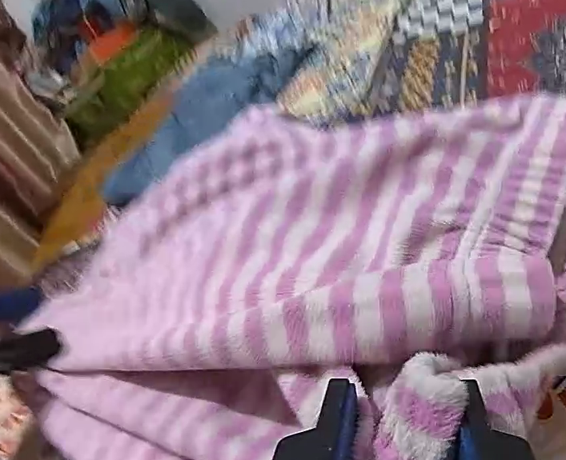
Pixel (x=371, y=45) has a depth from the camera of 45.6 cm.
Of pixel (x=387, y=343) and pixel (x=69, y=231), the one in front from the camera's view is pixel (x=387, y=343).
In this image, the depth of pixel (x=116, y=69) is roughly 173.7 cm.
The z-distance from the camera to pixel (x=475, y=393) is 10.5 cm.
The nearer to the camera, of pixel (x=500, y=350) and pixel (x=230, y=82), is pixel (x=500, y=350).
